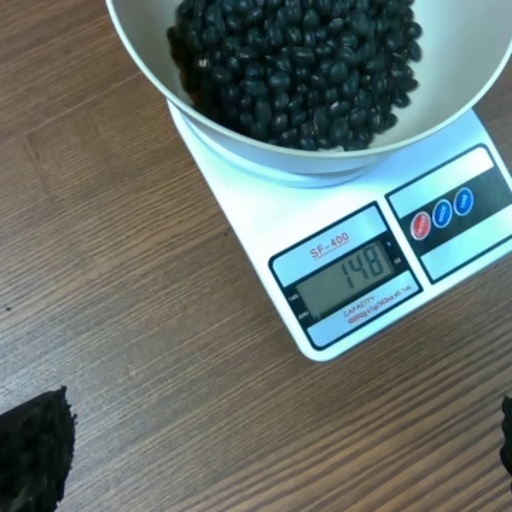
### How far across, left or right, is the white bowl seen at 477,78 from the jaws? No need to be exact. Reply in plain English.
Compared with the fingertips, the white bowl seen at 477,78 sits off to the side by 7 centimetres right.

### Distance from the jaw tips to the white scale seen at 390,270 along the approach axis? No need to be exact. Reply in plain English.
The axial distance from the jaws to the white scale seen at 390,270 is 15 centimetres.

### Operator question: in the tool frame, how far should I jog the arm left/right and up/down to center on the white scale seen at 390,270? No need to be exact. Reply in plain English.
The in-plane displacement from the gripper axis to the white scale seen at 390,270 amounts to 5 centimetres right and 4 centimetres down.

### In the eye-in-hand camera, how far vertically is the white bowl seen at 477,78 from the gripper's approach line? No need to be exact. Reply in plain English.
The vertical component of the white bowl seen at 477,78's offset from the gripper axis, in the wrist image, is 5 centimetres up.

